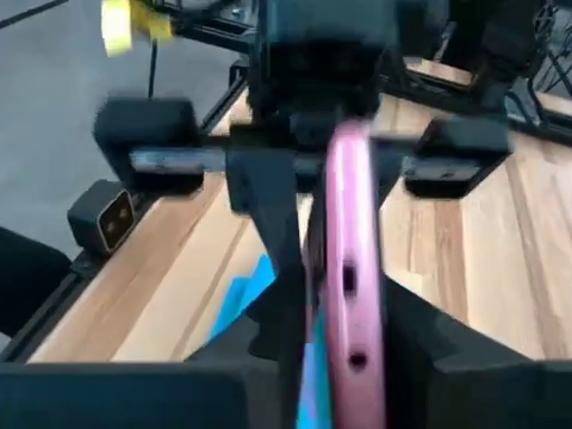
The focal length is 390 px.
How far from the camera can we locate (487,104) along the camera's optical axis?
61.7 cm

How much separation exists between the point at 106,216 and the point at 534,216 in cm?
48.8

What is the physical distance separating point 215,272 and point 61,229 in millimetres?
1301

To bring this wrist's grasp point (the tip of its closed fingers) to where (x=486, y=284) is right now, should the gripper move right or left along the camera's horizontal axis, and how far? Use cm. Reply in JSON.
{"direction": "right", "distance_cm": 19.3}

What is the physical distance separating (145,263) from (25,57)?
2540 mm

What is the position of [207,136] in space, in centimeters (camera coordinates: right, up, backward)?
(-3.8, 3.8, -19.0)

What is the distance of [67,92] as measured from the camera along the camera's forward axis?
205.9cm

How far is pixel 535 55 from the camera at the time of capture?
0.52m

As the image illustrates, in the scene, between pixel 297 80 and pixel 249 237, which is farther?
pixel 249 237

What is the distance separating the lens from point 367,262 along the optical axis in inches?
2.91

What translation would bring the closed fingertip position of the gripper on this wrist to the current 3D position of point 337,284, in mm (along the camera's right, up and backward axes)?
(-3, 6, 35)

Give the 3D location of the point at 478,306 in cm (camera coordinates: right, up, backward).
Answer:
(18.6, -8.9, -36.7)

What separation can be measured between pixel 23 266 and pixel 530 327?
641 millimetres

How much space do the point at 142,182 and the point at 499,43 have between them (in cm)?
55.3

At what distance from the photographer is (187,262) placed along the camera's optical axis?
35.9cm

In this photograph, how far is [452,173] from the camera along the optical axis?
0.20m

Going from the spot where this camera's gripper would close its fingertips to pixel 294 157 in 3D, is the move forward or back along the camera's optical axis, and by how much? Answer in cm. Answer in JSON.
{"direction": "forward", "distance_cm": 6.2}

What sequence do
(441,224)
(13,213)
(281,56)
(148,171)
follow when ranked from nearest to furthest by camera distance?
(281,56) < (148,171) < (441,224) < (13,213)

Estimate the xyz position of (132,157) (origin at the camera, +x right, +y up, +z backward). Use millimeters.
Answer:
(-73, 27, -186)

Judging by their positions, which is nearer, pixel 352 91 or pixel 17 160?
pixel 352 91

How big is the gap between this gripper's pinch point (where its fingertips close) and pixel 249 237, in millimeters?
287

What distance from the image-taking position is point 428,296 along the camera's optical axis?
36.7 cm

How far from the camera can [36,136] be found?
5.821 ft

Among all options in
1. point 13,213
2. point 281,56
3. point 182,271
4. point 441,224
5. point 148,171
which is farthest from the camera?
point 13,213

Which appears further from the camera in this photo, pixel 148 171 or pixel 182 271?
pixel 182 271

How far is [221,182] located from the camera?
1.453 feet

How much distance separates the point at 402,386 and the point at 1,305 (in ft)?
2.09
